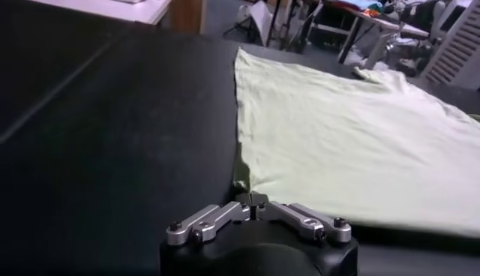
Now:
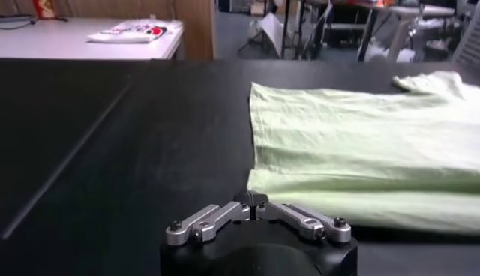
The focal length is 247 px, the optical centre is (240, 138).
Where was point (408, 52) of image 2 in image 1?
[383, 64]
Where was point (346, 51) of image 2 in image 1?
[328, 52]
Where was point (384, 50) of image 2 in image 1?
[362, 59]
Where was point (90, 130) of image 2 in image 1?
[63, 82]
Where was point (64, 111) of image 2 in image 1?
[33, 58]
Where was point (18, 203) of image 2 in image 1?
out of view
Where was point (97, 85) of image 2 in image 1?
[73, 37]
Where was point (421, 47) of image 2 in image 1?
[395, 63]
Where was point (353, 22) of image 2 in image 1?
[339, 26]
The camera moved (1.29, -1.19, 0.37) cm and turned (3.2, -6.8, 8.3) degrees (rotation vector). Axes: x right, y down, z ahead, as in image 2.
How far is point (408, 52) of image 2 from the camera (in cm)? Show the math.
Match in image 1: (383, 64)
Lens distortion: small
Without the rotation = (383, 64) rotated by (-3.2, 6.8, -8.3) degrees = (410, 51)
Disparity in x = 410 - 408 = 2 px, too small to triangulate
Depth by eye ≈ 261.3 cm
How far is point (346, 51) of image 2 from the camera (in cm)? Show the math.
Match in image 1: (328, 52)
Lens distortion: small
Without the rotation = (328, 52) rotated by (-3.2, 6.8, -8.3) degrees = (347, 49)
Disparity in y = 49 - 51 = -2 px, too small to triangulate
Depth by eye ≈ 351.0 cm
